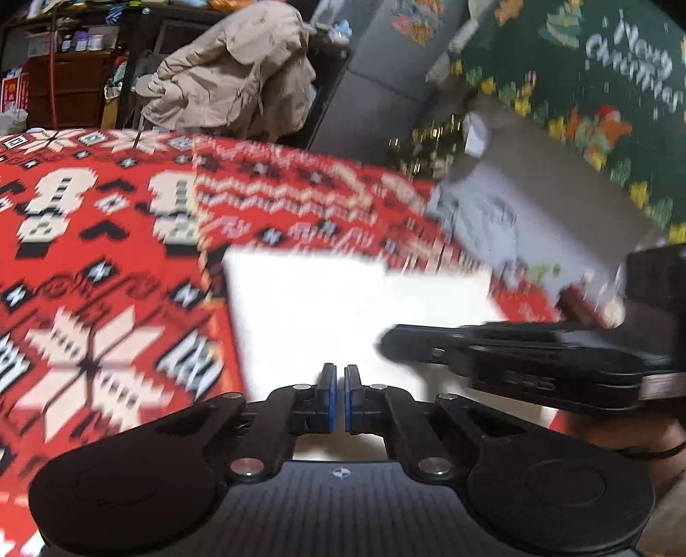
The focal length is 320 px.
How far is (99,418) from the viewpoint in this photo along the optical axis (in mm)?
117

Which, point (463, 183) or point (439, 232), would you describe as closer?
point (439, 232)

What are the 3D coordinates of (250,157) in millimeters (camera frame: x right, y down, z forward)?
(-124, -193, 390)

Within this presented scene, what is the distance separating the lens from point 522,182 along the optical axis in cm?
110.1

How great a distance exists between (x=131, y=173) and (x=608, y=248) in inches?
50.38

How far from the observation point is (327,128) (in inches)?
55.16

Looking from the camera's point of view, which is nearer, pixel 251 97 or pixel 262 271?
pixel 262 271

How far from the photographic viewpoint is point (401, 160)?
1.425 meters

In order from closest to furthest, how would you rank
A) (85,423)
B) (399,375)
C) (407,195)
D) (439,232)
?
(85,423)
(399,375)
(439,232)
(407,195)

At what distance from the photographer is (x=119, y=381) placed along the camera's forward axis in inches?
5.37

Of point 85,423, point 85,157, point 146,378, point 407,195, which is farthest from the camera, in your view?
point 407,195

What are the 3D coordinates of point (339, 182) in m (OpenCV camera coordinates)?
(-0.004, -0.168, 0.439)

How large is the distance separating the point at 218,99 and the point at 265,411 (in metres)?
0.919

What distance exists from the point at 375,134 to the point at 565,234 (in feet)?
3.431

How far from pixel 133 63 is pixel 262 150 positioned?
46.65 inches

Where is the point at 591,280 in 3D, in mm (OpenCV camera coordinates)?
(650, -49, 642)

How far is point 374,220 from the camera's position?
0.393 meters

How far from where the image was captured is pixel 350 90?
1.271 meters

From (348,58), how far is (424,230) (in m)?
1.234

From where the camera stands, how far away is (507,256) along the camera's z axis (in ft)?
1.475

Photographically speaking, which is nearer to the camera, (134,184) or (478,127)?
(134,184)

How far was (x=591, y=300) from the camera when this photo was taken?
2.070 ft

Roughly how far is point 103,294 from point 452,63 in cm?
149.8
